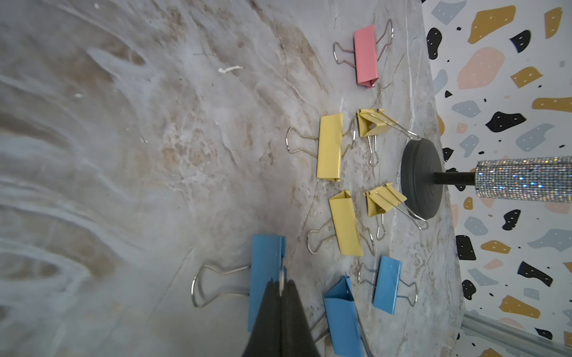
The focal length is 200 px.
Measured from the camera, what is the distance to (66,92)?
8.5 centimetres

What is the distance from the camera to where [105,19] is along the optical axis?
93 millimetres

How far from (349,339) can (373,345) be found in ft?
0.28

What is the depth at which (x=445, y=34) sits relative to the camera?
1.190ft

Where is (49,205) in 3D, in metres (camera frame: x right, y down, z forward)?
(-0.094, 0.011, 0.081)

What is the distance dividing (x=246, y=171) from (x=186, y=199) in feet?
0.13

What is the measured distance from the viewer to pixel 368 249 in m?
0.22

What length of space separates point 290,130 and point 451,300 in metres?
0.46

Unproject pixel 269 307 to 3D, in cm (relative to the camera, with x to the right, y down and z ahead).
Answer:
(-0.5, 4.6, 7.5)

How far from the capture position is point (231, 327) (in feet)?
0.41

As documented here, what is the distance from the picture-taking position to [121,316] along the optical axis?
0.305 ft

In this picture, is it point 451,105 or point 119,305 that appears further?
point 451,105

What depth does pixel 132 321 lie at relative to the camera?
0.10m

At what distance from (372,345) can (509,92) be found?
423 millimetres

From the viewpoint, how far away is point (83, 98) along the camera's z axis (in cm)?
8.8

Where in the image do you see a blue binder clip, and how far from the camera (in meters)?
(266, 263), 0.108 meters

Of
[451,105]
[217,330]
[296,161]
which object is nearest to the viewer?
[217,330]

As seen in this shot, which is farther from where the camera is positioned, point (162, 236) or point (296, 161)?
point (296, 161)
